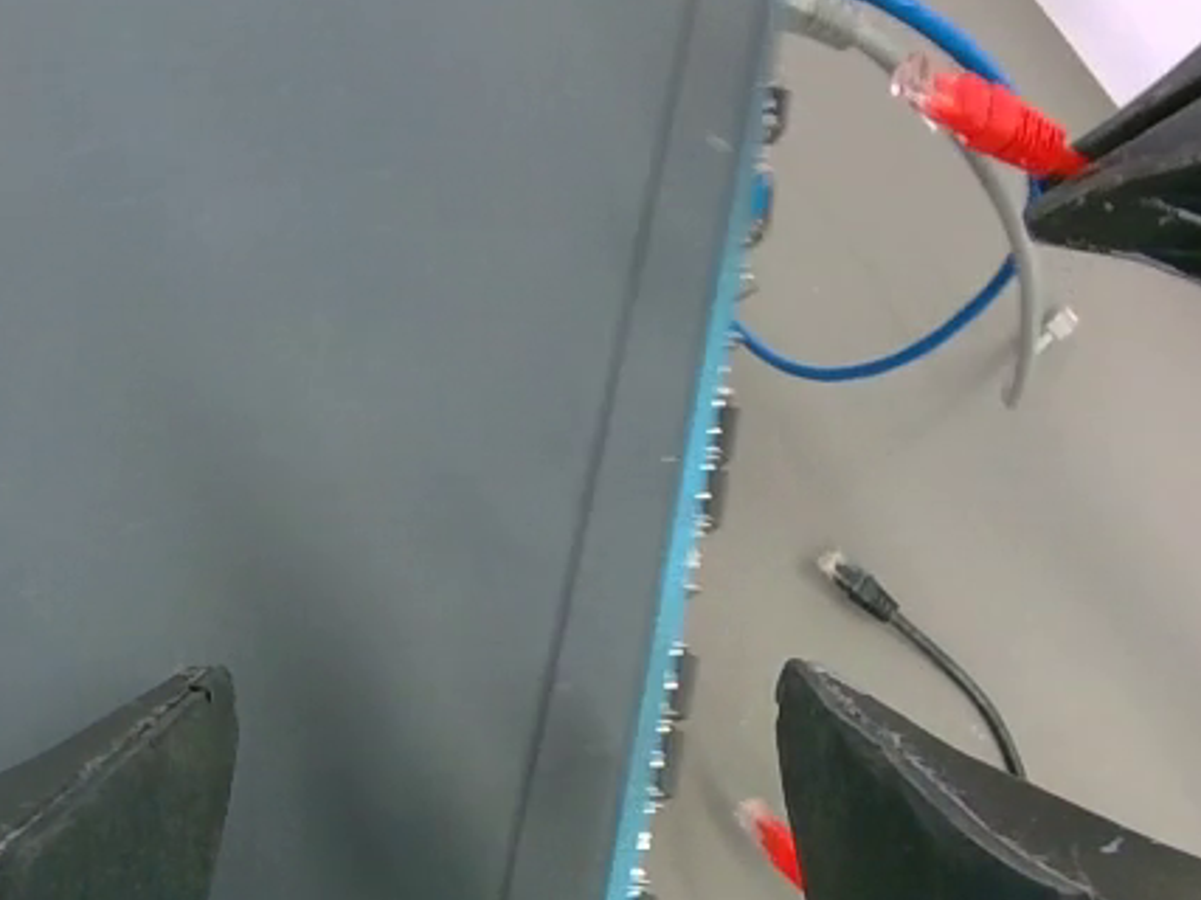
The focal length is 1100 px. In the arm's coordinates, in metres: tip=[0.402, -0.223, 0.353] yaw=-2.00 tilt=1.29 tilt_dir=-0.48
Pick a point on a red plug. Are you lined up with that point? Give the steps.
Red plug: pixel (971, 108)
Going straight down, the gripper lands at: (472, 734)
Gap right in the image ≈ 0.114 m
Gap up in the image ≈ 0.154 m
Image right, in the arm's axes = (cos(yaw), sin(yaw)) = (cos(-2.00), sin(-2.00)) = (-0.416, -0.909)
Image up, in the arm's axes = (-sin(yaw), cos(yaw)) = (0.909, -0.416)
Move = gap right × image right + gap up × image up = 0.114 × (-0.416, -0.909) + 0.154 × (0.909, -0.416) = (0.093, -0.168) m
Goal = tip + move = (0.402, -0.223) + (0.093, -0.168) = (0.495, -0.391) m
Length of the move = √(0.093² + (-0.168)²) = 0.192 m
Lined up (within 0.02 m)? 0.192 ≥ 0.02, so no
